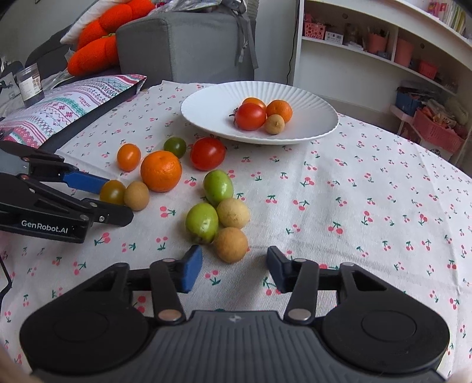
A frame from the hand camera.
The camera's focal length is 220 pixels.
Question: Not the pixel distance, the real one: how far is the white ribbed plate located at (209, 108) from the small round brown fruit located at (136, 193)?
Answer: Roughly 7.0 inches.

Question: Edge to edge, how wide is the small round tan-yellow fruit located at (230, 242)?
Answer: Maybe 0.9 inches.

Question: Determine the distance from the red tomato located at (209, 152) to the small round tan-yellow fruit located at (230, 242).
Answer: Close to 4.2 inches.

Question: How far away from the viewer does the small round brown fruit located at (136, 193) sit?
Answer: Looks like 7.1 inches.

Question: What's the z-distance of the small round tan-yellow fruit located at (230, 242) from the camera?
Answer: Depth: 5.9 inches.

